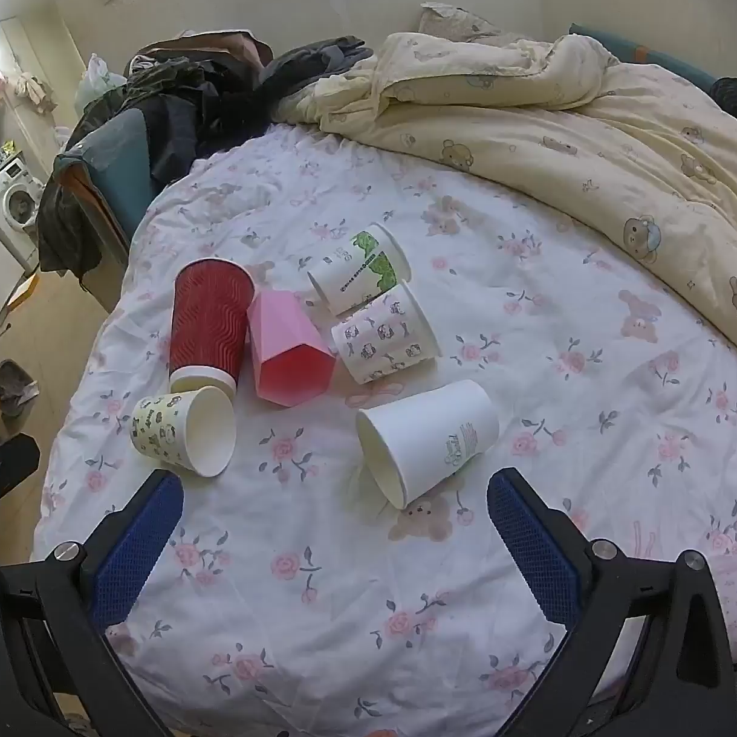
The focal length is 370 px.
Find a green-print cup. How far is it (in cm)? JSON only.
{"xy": [367, 263], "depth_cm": 32.3}
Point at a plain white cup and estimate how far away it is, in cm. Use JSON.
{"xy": [415, 440], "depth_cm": 20.8}
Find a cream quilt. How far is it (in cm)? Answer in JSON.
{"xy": [538, 135], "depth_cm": 37.9}
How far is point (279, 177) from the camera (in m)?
0.564
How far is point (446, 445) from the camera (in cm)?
21.2
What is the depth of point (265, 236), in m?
0.467
